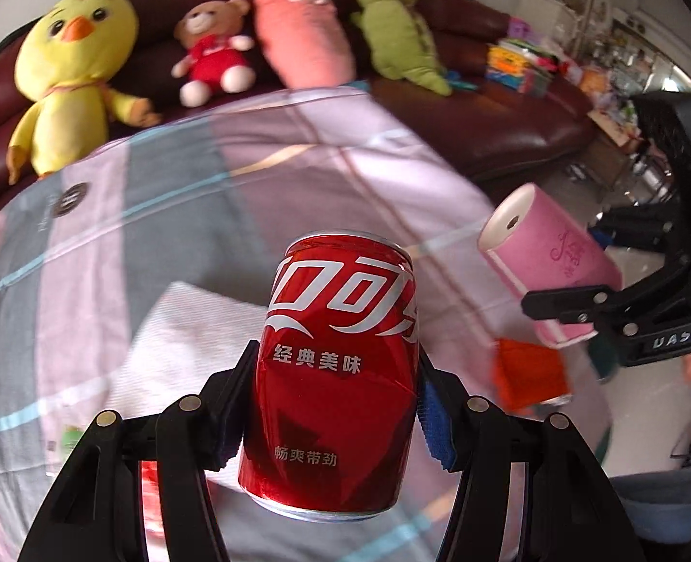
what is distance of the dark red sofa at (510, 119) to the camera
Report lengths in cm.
approximately 77.5 cm
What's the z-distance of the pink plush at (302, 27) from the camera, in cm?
approximately 54.8 cm
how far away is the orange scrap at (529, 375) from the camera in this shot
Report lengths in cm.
approximately 19.5 cm
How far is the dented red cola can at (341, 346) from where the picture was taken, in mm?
approximately 83 mm
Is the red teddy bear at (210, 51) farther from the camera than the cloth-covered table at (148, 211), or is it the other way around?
the red teddy bear
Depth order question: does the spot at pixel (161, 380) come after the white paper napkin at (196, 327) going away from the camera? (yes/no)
no
